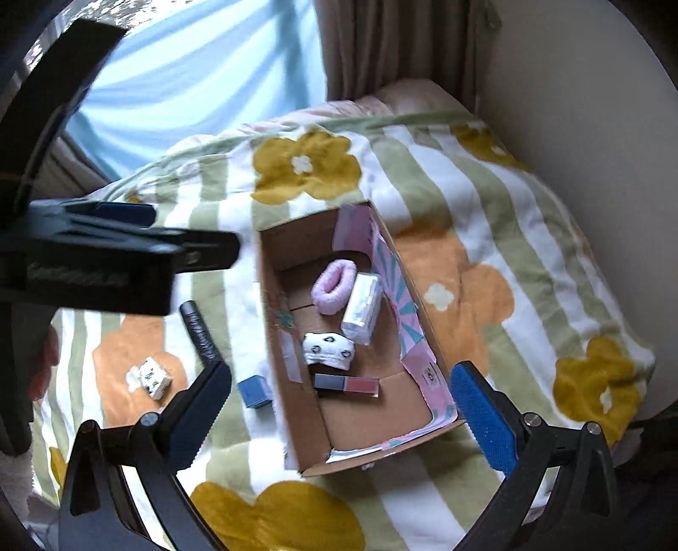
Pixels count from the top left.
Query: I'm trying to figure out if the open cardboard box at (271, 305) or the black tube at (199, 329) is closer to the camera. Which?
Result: The open cardboard box is nearer.
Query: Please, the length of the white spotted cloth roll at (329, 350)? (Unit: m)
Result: I'd put the white spotted cloth roll at (329, 350) at 0.071 m.
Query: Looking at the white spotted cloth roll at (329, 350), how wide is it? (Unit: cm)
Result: Best guess: 4.4 cm.
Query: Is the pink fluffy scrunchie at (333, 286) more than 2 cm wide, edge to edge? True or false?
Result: true
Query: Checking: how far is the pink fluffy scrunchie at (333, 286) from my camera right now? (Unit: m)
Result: That's 0.371 m.
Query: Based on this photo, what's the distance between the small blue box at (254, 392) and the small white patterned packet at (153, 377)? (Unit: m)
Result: 0.194 m
